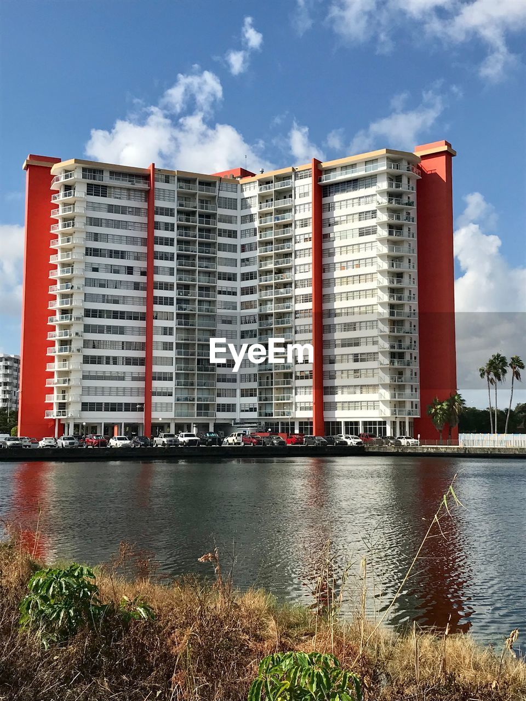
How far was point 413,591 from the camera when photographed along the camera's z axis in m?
17.5

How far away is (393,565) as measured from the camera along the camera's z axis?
67.1ft

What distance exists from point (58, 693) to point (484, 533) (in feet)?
79.5

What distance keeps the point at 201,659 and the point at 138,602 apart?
217 cm

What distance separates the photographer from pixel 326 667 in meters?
5.99

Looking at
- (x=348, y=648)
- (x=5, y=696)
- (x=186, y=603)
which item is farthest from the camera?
(x=186, y=603)

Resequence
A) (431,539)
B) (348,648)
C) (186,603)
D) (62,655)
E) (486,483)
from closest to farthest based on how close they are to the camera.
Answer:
1. (62,655)
2. (348,648)
3. (186,603)
4. (431,539)
5. (486,483)

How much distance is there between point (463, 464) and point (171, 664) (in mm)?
75576

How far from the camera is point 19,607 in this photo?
8.53 metres

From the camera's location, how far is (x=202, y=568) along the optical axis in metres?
19.2

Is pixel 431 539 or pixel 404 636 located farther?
pixel 431 539

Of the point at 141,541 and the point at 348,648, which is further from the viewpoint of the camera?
the point at 141,541

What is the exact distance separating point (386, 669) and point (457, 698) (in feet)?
3.94

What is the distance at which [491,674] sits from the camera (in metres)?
9.16

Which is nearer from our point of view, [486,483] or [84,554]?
[84,554]

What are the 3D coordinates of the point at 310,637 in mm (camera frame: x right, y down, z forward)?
(725, 4397, 10375)

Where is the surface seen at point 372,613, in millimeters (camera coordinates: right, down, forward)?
(2407, 5797, 14930)

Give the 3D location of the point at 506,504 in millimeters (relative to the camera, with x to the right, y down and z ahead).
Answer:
(13820, 8741, 38562)

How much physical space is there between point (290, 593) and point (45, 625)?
366 inches

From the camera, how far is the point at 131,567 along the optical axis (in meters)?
18.5

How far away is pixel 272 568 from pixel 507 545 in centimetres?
999

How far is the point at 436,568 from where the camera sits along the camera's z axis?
807 inches

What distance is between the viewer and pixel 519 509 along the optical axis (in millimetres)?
35875
